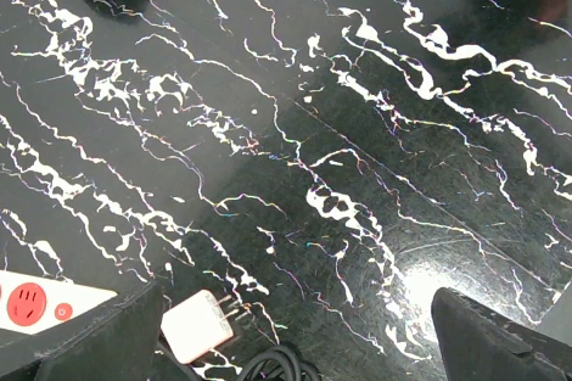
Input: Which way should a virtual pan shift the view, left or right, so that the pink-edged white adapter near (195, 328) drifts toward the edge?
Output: right
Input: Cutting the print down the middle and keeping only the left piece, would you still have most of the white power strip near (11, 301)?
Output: yes
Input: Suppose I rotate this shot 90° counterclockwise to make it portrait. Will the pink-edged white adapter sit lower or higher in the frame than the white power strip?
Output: higher
